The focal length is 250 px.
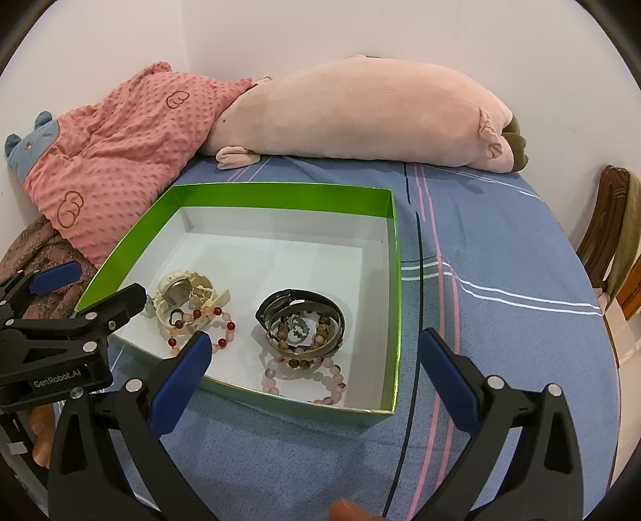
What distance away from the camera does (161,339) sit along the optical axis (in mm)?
208

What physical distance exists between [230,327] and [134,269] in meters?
0.144

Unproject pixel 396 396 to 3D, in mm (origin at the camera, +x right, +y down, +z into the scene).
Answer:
(40, 67, 105)

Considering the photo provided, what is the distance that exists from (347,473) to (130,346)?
0.602ft

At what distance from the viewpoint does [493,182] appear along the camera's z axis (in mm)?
402

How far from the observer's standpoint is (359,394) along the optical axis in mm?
171

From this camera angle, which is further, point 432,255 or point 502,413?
point 432,255

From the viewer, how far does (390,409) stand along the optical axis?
0.337 feet

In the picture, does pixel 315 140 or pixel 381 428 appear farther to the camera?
pixel 315 140

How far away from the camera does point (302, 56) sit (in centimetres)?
47.3

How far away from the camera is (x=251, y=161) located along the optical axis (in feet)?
1.518

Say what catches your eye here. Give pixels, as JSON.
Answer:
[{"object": "bronze bangle", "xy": [309, 345]}]

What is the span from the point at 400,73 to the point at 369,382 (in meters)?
0.478

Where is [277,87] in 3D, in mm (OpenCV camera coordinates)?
(-81, -357, 409)

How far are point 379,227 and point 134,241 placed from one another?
28.1 cm

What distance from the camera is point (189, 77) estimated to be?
40.5cm

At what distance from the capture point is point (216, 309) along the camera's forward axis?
20.8cm

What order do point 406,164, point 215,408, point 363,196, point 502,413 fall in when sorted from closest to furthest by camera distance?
point 502,413 < point 215,408 < point 363,196 < point 406,164
